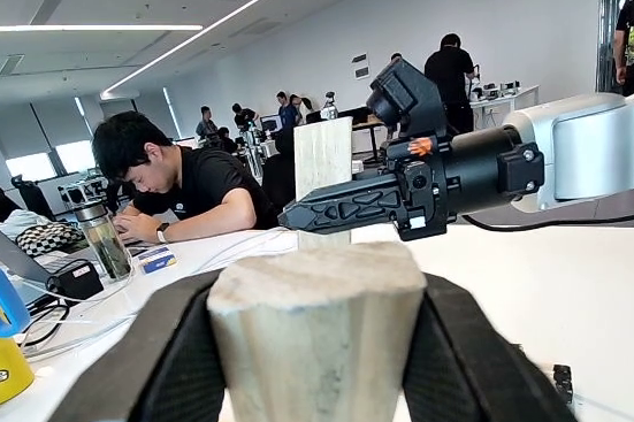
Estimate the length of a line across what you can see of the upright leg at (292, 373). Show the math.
Real span: about 4.0 cm
Endpoints: (224, 373), (403, 373)
Span in pixels = 403 - 224 = 179 px
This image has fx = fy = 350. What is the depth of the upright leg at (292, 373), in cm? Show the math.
Distance from the camera = focal length * real span / span in pixels = 350 * 4.0 / 179 = 7.8 cm
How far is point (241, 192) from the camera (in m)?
0.940
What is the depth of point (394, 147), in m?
0.200
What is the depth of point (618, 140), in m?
0.179
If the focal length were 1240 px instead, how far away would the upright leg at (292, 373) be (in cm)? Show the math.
Distance from the camera = focal length * real span / span in pixels = 1240 * 4.0 / 179 = 27.7 cm
